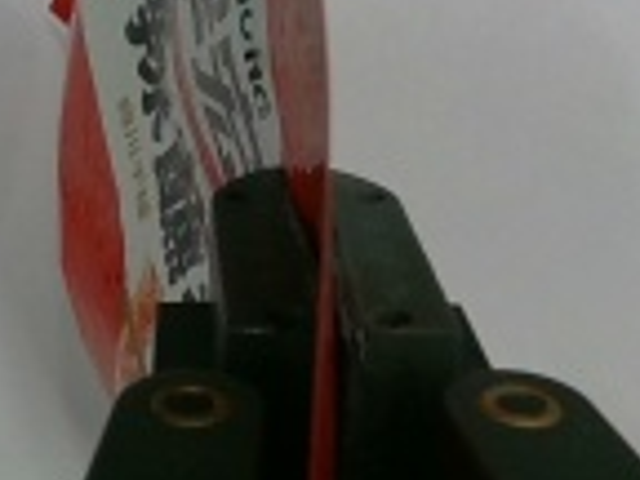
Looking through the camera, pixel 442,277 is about 312 mm away.
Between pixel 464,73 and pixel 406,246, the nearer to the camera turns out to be pixel 406,246.
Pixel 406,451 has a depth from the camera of 79 mm.
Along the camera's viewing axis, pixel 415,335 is 79 mm out.
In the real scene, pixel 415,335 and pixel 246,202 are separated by 34 mm, point to point.
